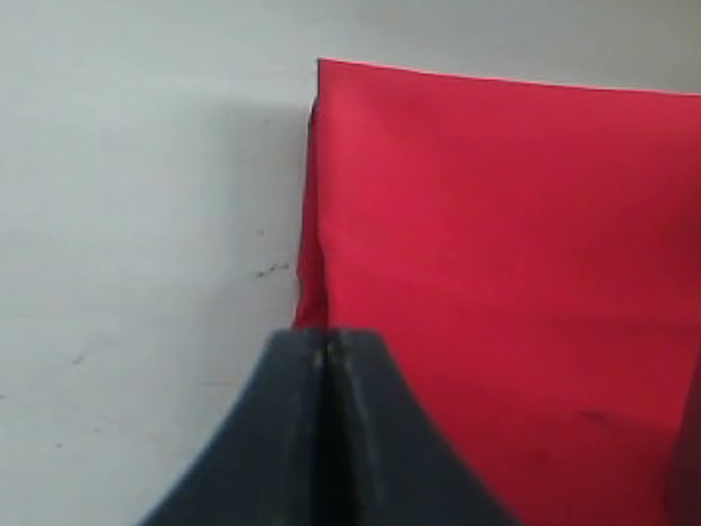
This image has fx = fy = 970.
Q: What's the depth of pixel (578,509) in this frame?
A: approximately 30.6 cm
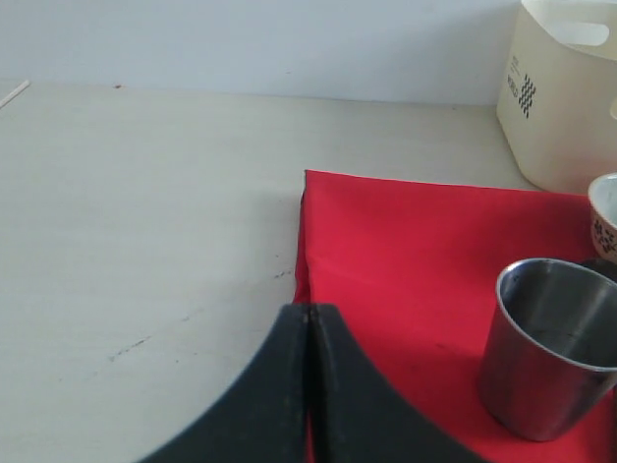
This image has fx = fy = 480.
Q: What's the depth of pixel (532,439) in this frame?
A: approximately 27.3 cm
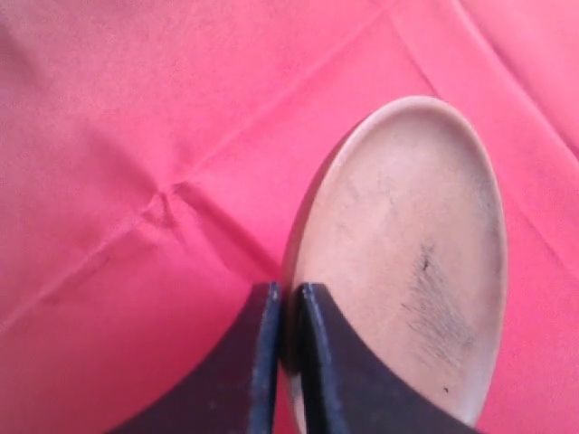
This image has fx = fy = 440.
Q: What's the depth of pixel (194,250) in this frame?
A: approximately 22.2 cm
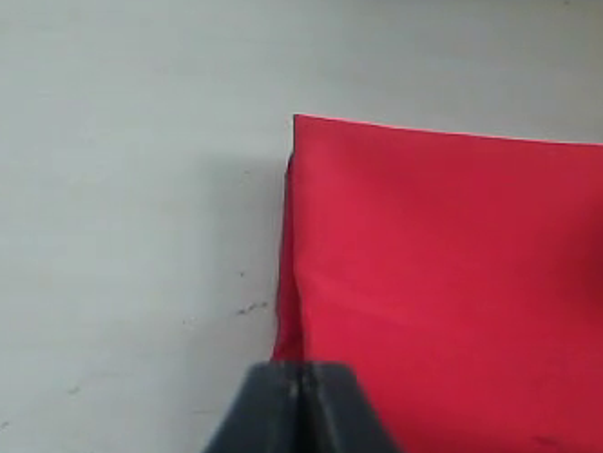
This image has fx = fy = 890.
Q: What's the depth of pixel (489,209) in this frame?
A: approximately 41.4 cm
